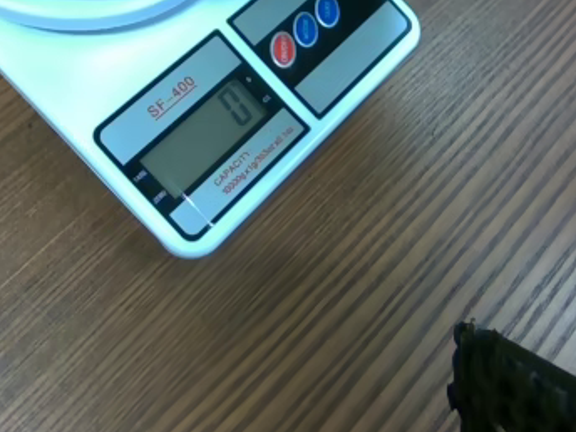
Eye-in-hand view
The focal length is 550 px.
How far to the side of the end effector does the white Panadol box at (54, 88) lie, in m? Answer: There isn't a white Panadol box in this view.
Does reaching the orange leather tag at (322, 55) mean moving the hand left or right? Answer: I can't tell, because I don't see any orange leather tag.
